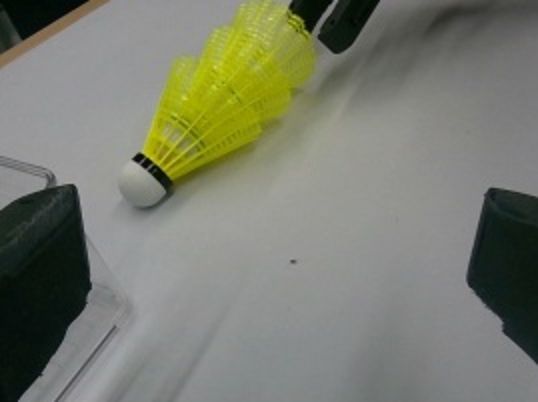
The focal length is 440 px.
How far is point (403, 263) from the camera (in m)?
0.189
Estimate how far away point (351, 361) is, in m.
0.164
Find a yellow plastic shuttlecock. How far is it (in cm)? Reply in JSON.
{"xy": [229, 87], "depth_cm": 24.5}
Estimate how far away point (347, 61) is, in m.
0.322
